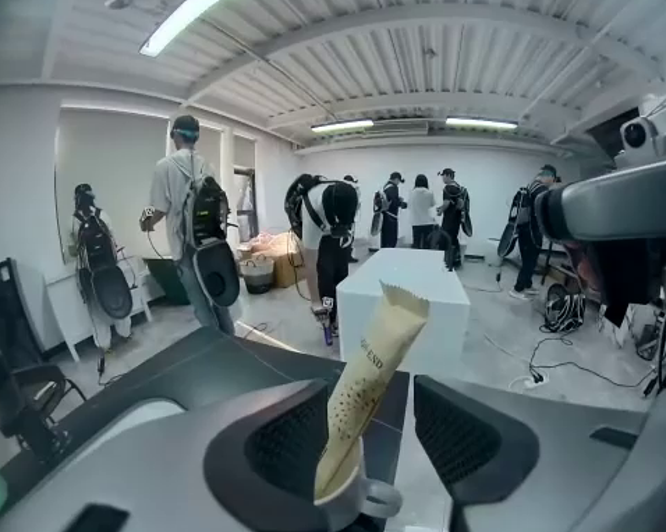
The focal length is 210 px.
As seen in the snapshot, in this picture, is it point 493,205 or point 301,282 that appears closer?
point 301,282

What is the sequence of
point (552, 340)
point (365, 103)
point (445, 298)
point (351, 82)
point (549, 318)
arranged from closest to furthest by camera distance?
point (445, 298)
point (552, 340)
point (549, 318)
point (351, 82)
point (365, 103)

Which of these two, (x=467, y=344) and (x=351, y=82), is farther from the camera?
(x=351, y=82)

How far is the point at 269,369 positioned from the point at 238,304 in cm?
233.1

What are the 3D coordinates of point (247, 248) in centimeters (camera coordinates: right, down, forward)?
(-133.3, -27.5, 323.6)

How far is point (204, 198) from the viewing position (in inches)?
49.99

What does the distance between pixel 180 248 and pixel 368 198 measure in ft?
13.548

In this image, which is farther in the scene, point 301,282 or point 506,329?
point 301,282

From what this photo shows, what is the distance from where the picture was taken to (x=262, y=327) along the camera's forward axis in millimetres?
1933

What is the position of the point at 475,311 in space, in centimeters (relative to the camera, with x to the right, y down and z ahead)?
(147.6, 46.9, 183.9)

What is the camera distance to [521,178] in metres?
3.158

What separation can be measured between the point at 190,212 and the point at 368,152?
4221 millimetres

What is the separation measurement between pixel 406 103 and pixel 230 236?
3664 mm

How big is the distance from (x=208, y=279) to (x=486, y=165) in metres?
5.016

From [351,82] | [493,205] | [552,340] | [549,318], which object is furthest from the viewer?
[493,205]

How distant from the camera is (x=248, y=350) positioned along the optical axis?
0.386 metres

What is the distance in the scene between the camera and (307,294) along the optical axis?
264.1cm

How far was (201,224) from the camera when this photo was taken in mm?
1306

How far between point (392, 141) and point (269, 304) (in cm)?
390.9

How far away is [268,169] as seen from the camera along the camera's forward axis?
4297 millimetres

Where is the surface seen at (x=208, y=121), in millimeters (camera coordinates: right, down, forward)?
(-2089, -2321, 2902)

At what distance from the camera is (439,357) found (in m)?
1.021

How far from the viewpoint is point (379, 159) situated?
14.233 feet
